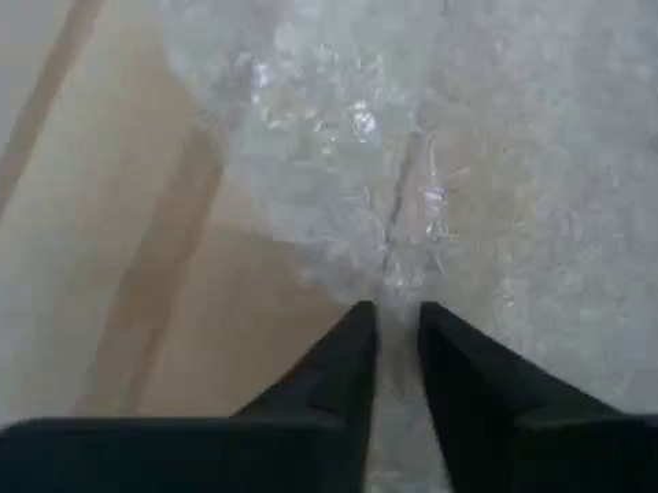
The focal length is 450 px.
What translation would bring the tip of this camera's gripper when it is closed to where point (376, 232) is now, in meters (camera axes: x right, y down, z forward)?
(-0.006, -0.023, 0.004)

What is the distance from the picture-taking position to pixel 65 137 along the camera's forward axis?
0.356ft

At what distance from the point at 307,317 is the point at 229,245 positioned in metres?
0.03

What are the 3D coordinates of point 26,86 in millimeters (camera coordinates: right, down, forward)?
(-71, -38, 109)

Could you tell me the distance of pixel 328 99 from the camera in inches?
4.60

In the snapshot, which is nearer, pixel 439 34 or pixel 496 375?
pixel 496 375

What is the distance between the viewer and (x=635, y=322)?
11.4 cm

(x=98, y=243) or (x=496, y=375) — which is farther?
(x=98, y=243)

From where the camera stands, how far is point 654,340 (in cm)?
11.3

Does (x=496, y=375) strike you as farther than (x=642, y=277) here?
No

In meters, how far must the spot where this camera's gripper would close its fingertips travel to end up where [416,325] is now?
0.004

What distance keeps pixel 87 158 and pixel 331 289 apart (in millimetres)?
65

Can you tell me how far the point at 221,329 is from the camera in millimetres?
104

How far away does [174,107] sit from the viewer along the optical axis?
0.372 feet

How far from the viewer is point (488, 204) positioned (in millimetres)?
115

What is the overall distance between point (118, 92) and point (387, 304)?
0.275 ft

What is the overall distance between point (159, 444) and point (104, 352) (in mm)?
77

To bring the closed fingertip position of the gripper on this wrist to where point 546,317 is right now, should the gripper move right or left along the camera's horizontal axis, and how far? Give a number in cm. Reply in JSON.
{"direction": "right", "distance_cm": 3.9}

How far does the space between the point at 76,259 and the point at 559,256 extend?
0.12 metres

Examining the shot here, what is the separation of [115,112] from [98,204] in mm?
23

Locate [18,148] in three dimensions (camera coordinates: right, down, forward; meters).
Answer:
(-0.071, -0.023, 0.107)

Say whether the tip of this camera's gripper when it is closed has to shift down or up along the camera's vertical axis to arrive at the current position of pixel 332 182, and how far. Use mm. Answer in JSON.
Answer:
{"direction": "up", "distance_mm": 35}

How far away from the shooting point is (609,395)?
0.359 feet

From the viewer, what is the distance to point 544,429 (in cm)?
5.0

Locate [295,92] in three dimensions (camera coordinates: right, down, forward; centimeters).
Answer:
(-0.9, -4.0, 11.7)
